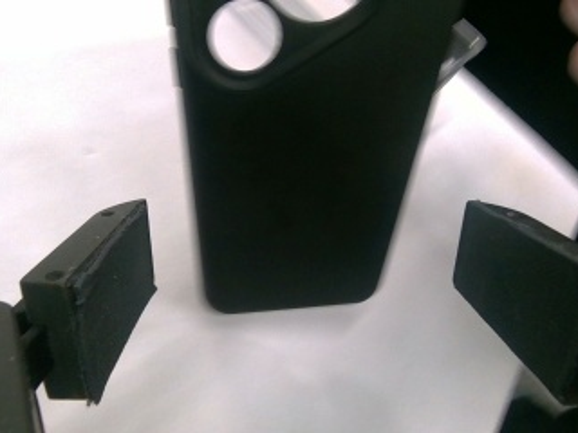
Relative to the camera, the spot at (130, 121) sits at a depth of 0.21 m.
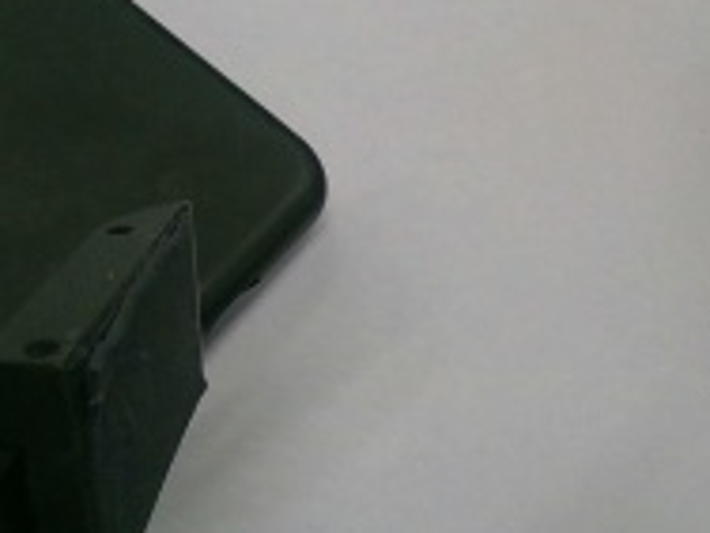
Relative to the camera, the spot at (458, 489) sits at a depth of 0.16 m.
